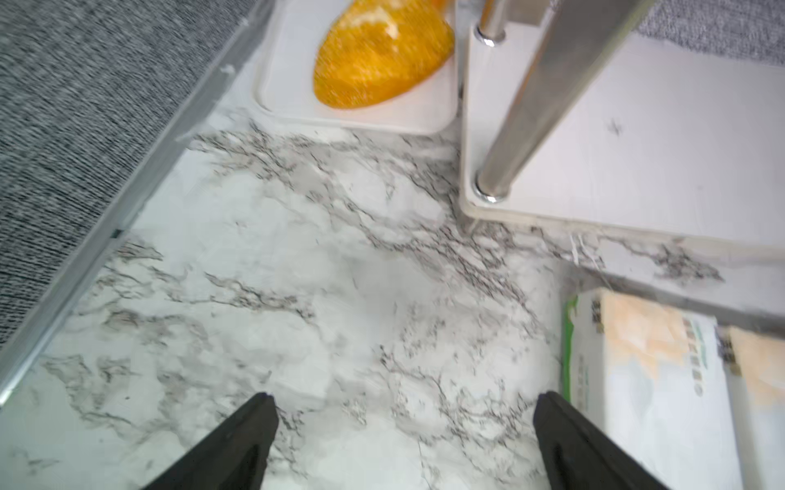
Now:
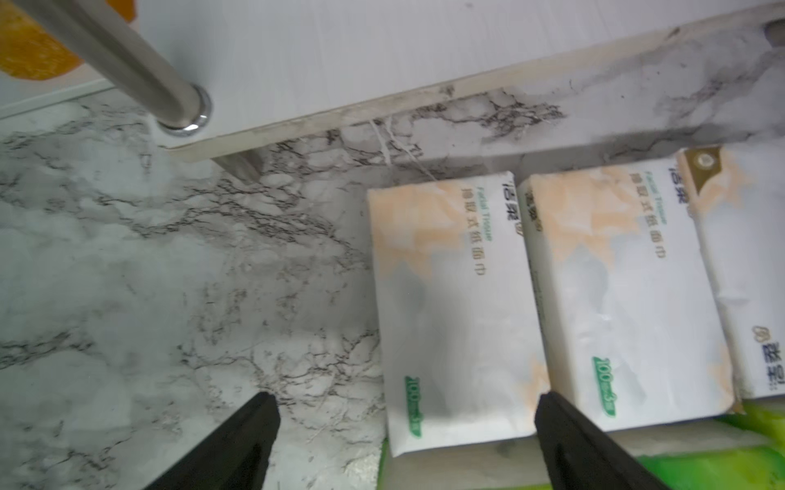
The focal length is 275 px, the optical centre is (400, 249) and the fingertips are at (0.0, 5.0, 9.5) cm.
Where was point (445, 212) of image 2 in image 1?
[671, 332]
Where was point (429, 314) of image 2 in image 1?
[655, 412]
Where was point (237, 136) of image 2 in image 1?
[523, 216]
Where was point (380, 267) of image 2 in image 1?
[614, 355]
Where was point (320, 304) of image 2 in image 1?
[504, 358]
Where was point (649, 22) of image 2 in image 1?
out of view
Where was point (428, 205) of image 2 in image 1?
[657, 320]
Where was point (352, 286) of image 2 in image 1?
[533, 352]
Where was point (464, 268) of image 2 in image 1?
[686, 383]
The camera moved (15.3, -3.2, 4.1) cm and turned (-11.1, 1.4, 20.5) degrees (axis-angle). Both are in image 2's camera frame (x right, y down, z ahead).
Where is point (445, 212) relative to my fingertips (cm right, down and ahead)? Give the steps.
Match in image 1: (671, 332)
Lens distortion: small
With the camera's turn undone = (671, 332) rotated by (11.1, -1.4, -20.5) degrees = (659, 182)
Shift in x = 659 - 445 = 214 px
Pixels from centre = 659 - 400 = 259 px
Depth = (focal length × move right - pixels from centre × move ahead) / shift = (275 × 15.3 - 259 × 4.1) / 214 = (4207.5 - 1061.9) / 214 = 3145.6 / 214 = 14.7 cm
Right of the camera ≈ 2.4 cm
Down from the camera ≈ -1.8 cm
Offset = (right, down, depth) - fingertips = (2.4, -1.8, 14.7) - (0.0, 5.0, 9.5) = (2.4, -6.8, 5.2) cm
Between the fingers? no
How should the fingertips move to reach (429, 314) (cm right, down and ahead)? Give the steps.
Match in image 1: (655, 412)
Lens distortion: small
With the camera's turn undone = (655, 412) rotated by (11.1, -1.4, -20.5) degrees = (657, 258)
Shift in x = 657 - 429 = 228 px
Pixels from centre = 657 - 400 = 257 px
Depth = (focal length × move right - pixels from centre × move ahead) / shift = (275 × 15.3 - 257 × 4.1) / 228 = (4207.5 - 1053.7) / 228 = 3153.8 / 228 = 13.8 cm
Right of the camera ≈ 1.5 cm
Down from the camera ≈ 3.1 cm
Offset = (right, down, depth) - fingertips = (1.5, 3.1, 13.8) - (0.0, 5.0, 9.5) = (1.5, -1.9, 4.3) cm
Between the fingers? no
